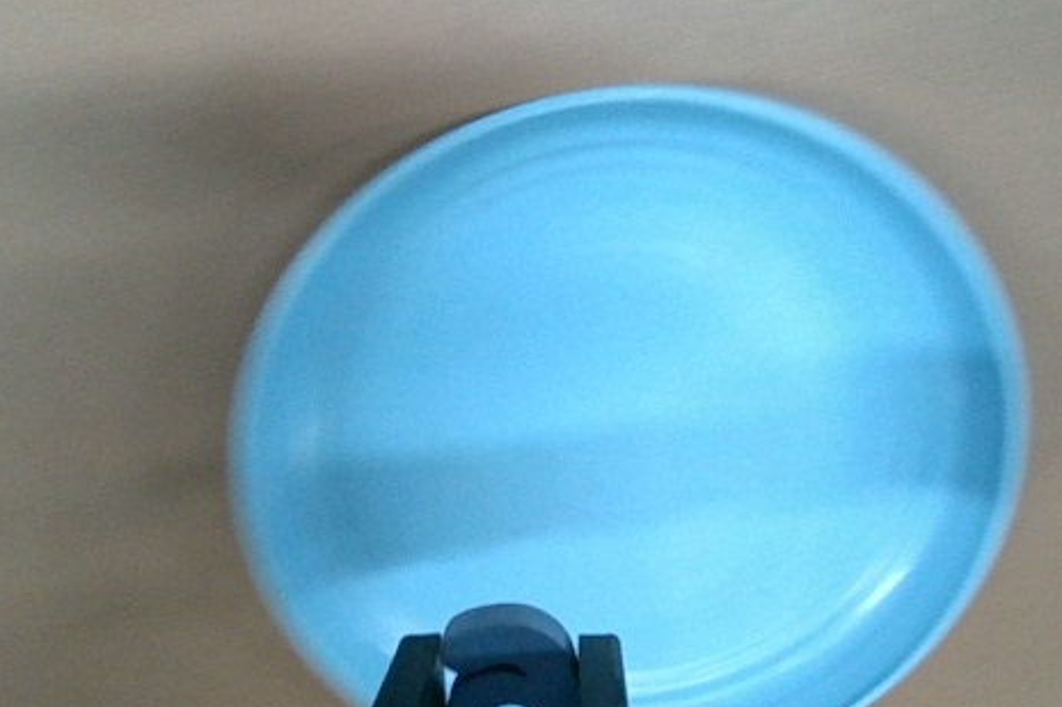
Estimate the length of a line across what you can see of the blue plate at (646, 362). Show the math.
Actual span ≈ 19.4 cm
Edge pixels: (248, 351), (1021, 475)
Span in the image = √((1021 − 248)² + (475 − 351)²) = 783 px
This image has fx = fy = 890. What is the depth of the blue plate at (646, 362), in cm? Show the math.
Distance from the camera = focal length × actual span / span in the image = 890 × 19.4 / 783 = 22.1 cm
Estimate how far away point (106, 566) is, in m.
0.252
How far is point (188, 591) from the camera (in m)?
0.256
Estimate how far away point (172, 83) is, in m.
0.207
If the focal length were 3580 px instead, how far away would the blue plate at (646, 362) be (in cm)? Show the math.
Distance from the camera = focal length × actual span / span in the image = 3580 × 19.4 / 783 = 88.7 cm
